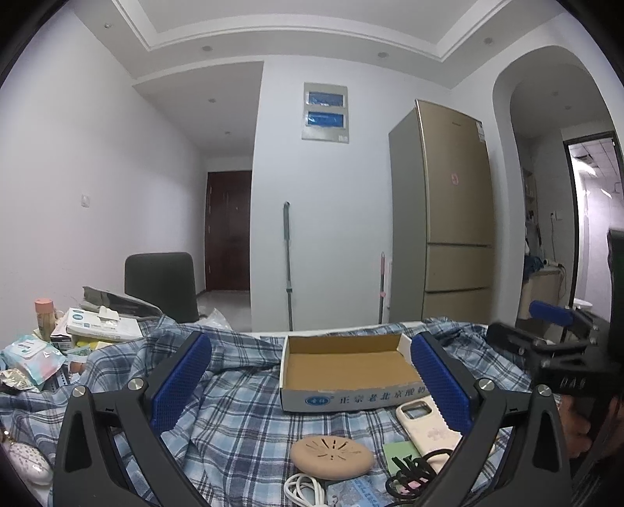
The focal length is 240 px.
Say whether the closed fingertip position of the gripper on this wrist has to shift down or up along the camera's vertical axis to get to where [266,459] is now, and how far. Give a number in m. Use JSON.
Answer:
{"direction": "down", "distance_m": 0.173}

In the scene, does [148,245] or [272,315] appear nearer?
[272,315]

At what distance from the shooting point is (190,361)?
0.083 m

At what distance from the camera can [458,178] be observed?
107.0 centimetres

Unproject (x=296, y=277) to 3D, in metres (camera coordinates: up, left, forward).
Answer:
(-0.090, 0.097, 1.533)

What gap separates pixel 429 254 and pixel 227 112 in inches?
103.13

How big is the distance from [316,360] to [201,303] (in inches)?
131.77

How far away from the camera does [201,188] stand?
3.660 m

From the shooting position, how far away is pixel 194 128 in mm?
2578

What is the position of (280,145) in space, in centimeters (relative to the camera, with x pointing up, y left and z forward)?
(78.7, 21.0, 145.3)

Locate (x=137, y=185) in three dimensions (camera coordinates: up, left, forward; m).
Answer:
(0.770, 1.718, 1.818)

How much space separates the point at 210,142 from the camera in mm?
3168

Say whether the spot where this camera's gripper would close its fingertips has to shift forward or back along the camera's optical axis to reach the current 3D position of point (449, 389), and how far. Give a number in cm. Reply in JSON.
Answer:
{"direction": "back", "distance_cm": 6.1}

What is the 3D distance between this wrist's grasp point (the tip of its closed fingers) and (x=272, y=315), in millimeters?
1463

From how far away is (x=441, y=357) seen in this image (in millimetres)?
83

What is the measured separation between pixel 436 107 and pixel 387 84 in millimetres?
727

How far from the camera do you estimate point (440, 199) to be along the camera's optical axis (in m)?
1.075

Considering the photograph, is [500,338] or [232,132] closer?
[500,338]

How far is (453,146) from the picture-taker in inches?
41.27

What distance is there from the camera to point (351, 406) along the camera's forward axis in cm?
27.2

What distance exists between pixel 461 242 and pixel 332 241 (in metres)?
0.801

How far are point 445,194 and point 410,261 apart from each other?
1.441 ft

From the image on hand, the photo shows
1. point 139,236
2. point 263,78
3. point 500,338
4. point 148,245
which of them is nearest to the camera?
point 500,338

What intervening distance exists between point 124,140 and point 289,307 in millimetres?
2058

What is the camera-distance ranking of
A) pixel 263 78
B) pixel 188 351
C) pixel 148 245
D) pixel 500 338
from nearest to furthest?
pixel 188 351 → pixel 500 338 → pixel 263 78 → pixel 148 245

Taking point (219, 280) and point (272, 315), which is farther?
point (219, 280)

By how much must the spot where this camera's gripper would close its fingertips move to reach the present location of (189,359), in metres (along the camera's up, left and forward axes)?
(-0.004, 0.049, -0.048)
